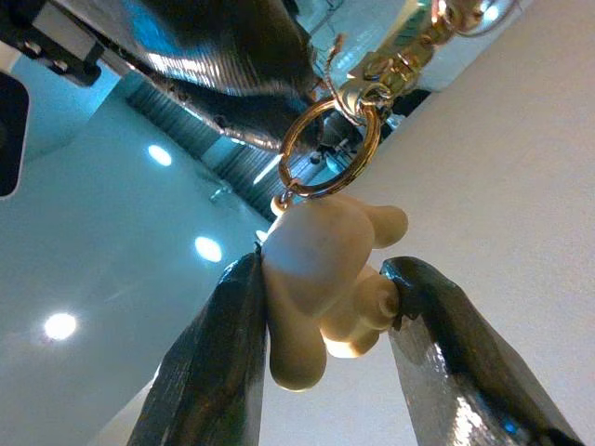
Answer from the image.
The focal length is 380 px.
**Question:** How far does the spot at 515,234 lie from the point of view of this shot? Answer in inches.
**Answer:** 16.8 in

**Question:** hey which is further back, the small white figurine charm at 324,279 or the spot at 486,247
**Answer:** the spot at 486,247

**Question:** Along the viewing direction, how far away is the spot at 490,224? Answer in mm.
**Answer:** 459 mm

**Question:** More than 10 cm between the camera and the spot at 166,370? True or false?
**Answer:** false

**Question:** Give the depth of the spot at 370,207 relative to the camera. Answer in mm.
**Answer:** 96 mm

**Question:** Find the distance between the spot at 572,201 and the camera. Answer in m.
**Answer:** 0.399 m

